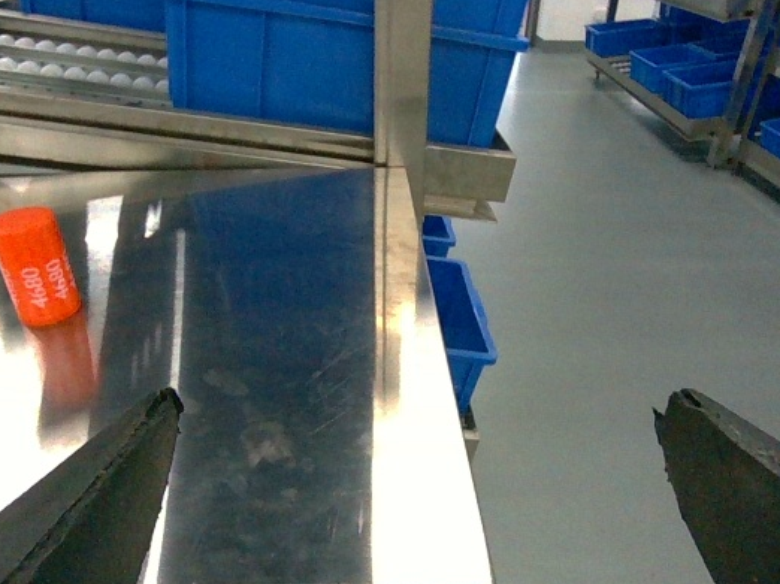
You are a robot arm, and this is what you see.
Please estimate the real-world length of the capacitor at (35,266), taking its longest visible dimension. In centimetres, please.
9.3

What's the depth to the capacitor at (35,266) (centimetres)?
45.0

